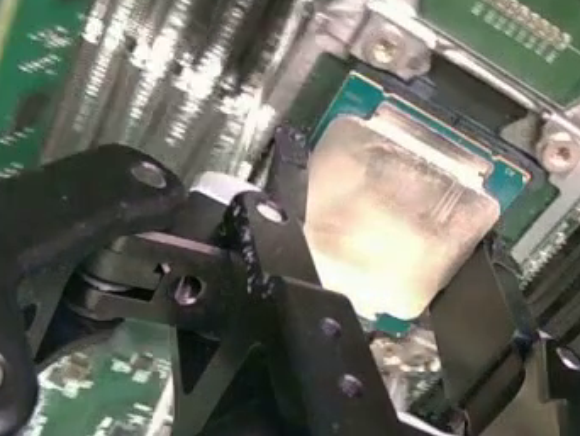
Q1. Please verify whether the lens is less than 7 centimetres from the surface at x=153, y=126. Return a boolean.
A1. False

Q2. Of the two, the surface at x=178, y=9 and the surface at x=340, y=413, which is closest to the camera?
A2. The surface at x=340, y=413, it seems.

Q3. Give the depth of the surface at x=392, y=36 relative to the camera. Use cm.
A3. Looks like 13.5 centimetres.

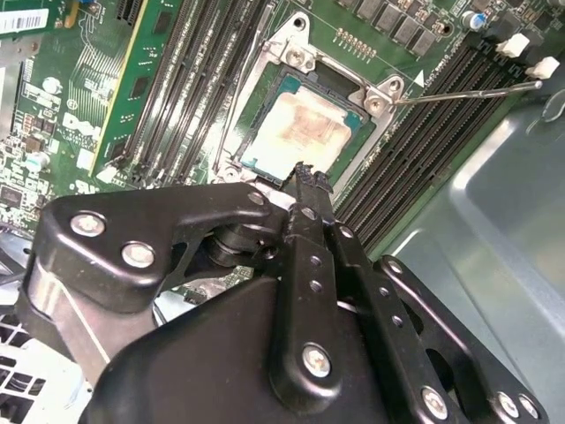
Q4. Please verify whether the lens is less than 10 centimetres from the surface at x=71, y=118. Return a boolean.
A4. False

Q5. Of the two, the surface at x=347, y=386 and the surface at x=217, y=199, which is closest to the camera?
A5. The surface at x=347, y=386, it seems.

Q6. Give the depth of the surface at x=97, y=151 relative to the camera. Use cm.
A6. Looks like 15.5 centimetres.

